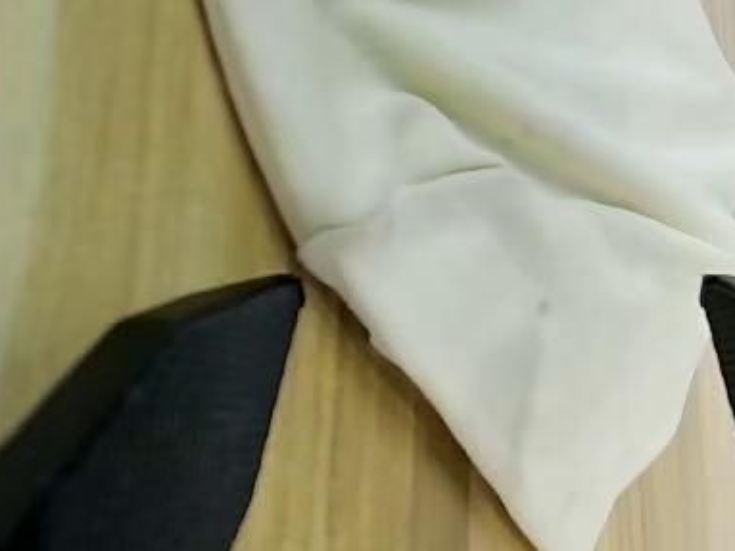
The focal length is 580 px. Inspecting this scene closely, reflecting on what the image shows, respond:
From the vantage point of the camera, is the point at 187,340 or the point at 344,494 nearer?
the point at 187,340

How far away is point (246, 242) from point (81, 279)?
27 mm

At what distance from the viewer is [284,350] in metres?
0.093

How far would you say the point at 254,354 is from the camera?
0.278 ft

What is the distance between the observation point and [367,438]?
13.0 centimetres

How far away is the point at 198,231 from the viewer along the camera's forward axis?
106 mm

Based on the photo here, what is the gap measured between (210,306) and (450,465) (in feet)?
0.308

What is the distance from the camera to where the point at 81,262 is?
0.097 meters

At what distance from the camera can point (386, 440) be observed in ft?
0.438

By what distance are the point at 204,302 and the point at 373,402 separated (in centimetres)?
6.1

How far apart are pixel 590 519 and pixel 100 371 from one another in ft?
0.537

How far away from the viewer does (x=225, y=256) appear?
0.358 feet

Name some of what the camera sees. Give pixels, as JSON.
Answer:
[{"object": "T-shirt", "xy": [534, 333]}]

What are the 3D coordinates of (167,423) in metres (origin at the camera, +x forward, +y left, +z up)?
(0.066, 0.021, -0.016)

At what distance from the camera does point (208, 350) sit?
7.3 cm

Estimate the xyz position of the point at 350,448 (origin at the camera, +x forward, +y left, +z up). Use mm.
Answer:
(126, 3, -36)
